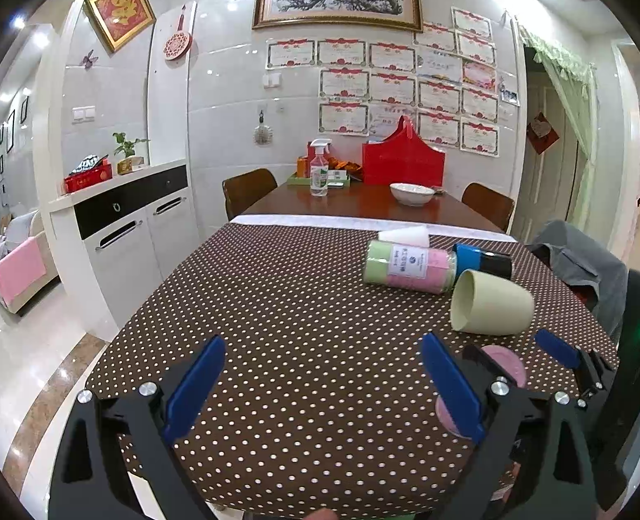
Input: Is it the point at [529, 176] or the point at [430, 239] that's farther from the camera?
Output: point at [529, 176]
Input: Measure the straight-line distance from the point at [430, 239] to the point at [529, 176]. (in inches) Leave out the unit.
Output: 87.3
Input: Checking: how far is the point at [462, 276] from my camera right now (inches)? Leave out the unit.
Output: 11.9
Input: Less than 73 inches from the camera: is that where the point at [262, 119] is?
Output: Yes
Input: What's the range from the camera to the point at [389, 290] (inches)? Leave out the unit.
Output: 14.8
Input: the camera and the point at [280, 402] less than 13 inches apart?
Output: Yes
Input: Along the viewing direction, how far away is the point at [245, 157] (inches)? Leave out the unit.
Output: 54.1
